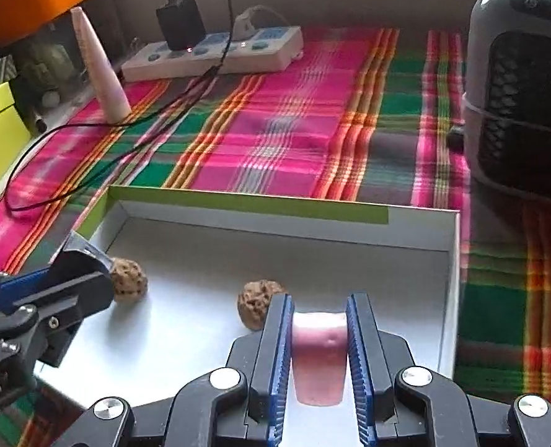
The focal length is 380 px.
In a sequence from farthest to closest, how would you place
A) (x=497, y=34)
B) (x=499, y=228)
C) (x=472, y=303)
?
(x=499, y=228) → (x=472, y=303) → (x=497, y=34)

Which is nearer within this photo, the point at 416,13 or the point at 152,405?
the point at 152,405

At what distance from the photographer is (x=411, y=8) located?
0.430 meters

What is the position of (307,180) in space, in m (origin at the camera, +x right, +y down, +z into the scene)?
(0.023, -0.031, 0.272)

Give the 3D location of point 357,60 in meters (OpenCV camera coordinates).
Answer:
(0.087, -0.179, 0.383)

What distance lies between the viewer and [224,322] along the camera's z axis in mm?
212

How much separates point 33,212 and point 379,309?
0.351m

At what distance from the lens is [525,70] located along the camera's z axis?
0.502ft

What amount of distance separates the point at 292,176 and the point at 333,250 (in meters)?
0.077

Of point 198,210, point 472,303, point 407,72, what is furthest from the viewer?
point 407,72

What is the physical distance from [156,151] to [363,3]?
344 millimetres

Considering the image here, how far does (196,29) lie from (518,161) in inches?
16.71

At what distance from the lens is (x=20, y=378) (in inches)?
4.04

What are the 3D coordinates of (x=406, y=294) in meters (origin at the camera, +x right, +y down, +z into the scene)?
(0.070, 0.039, 0.194)

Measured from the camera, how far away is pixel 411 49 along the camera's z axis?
1.245 feet

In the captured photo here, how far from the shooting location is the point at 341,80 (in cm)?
36.1

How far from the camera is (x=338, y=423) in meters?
0.161

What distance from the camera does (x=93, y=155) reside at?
1.250 feet

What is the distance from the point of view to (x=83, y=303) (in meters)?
0.159

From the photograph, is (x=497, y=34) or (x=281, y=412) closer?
(x=281, y=412)

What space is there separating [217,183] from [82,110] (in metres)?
0.330

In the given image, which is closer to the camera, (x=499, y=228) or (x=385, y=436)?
(x=385, y=436)

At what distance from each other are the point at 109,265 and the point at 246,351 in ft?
0.374
